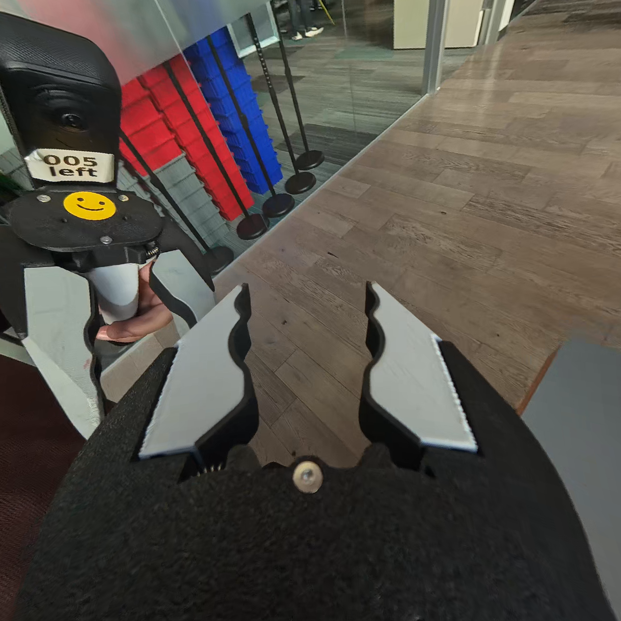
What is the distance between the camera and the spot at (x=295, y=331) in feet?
4.2 ft
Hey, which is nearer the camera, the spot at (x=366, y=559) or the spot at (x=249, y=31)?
the spot at (x=366, y=559)
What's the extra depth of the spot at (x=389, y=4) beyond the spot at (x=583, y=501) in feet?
12.2 ft
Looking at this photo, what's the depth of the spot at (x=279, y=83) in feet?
11.2 ft
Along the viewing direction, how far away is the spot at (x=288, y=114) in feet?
9.2 ft
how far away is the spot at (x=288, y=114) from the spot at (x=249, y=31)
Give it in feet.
5.4 ft
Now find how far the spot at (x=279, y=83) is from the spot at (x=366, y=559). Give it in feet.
14.8 ft
